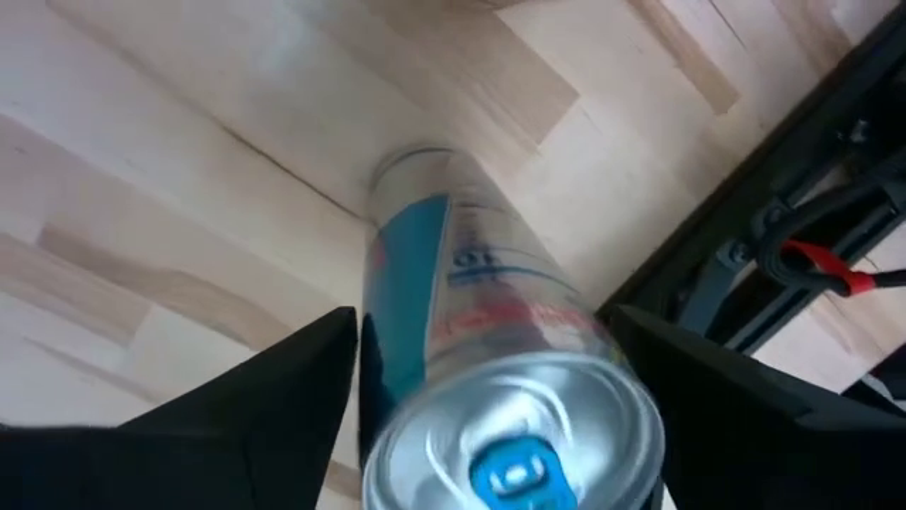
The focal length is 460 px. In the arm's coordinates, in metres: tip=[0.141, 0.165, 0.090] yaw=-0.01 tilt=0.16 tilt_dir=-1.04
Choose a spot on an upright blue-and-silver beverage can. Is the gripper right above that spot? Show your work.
Upright blue-and-silver beverage can: pixel (482, 353)
Where the gripper would land: (492, 331)
Gap right in the picture ≈ -0.008 m
Gap up in the picture ≈ 0.023 m (measured parallel to the ground, though from here the point appears below the landing spot)
Picture right, in the arm's axes = (cos(yaw), sin(yaw)) = (cos(-0.01), sin(-0.01)) = (1.000, -0.010)
Picture up, in the arm's axes = (-sin(yaw), cos(yaw)) = (0.010, 1.000)
Move = gap right × picture right + gap up × picture up = -0.008 × (1.000, -0.010) + 0.023 × (0.010, 1.000) = (-0.008, 0.023) m
Goal = tip + move = (0.141, 0.165) + (-0.008, 0.023) = (0.133, 0.188) m
Length of the move = √((-0.008)² + 0.023²) = 0.024 m
Lined up (within 0.02 m)? 0.024 ≥ 0.02, so no
